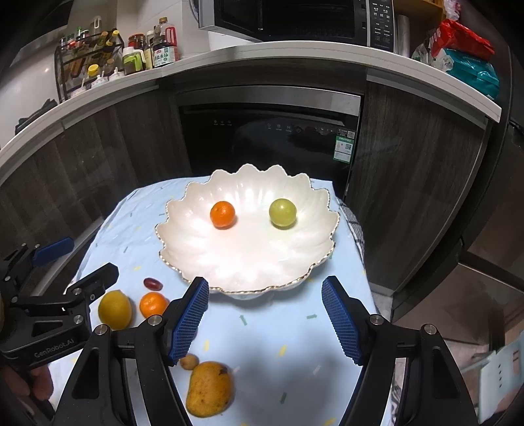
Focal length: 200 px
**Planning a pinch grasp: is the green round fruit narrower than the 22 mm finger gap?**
nope

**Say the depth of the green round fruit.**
333 mm

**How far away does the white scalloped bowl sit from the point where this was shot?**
314 mm

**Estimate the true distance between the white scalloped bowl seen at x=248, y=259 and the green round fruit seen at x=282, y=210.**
98 mm

